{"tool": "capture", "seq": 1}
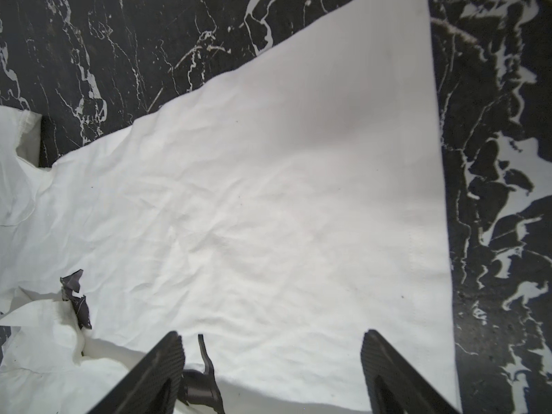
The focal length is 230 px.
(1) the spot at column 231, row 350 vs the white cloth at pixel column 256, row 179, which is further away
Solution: I think the spot at column 231, row 350.
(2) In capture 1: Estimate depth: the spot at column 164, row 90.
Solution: It's 8.1 inches away.
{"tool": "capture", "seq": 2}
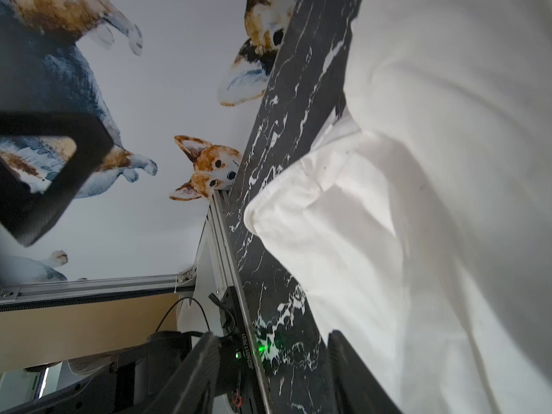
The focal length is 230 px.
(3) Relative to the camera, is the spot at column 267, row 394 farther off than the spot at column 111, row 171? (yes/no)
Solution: no
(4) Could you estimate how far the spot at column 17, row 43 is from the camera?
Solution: Close to 10.8 inches.
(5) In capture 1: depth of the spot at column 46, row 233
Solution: Approximately 12.3 inches.
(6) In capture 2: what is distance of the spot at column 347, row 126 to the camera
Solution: The spot at column 347, row 126 sits about 6.6 inches away.
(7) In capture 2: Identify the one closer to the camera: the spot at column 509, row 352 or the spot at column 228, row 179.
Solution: The spot at column 509, row 352, I think.
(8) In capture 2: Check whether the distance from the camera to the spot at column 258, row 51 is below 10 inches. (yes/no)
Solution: no
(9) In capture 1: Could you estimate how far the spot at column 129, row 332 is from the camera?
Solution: The camera is 10.7 inches from the spot at column 129, row 332.
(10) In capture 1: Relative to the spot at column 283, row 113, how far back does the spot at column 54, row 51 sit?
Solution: The spot at column 54, row 51 is 3.4 inches farther back.
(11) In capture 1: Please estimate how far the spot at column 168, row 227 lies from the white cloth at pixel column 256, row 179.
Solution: Roughly 4.2 inches in a straight line.
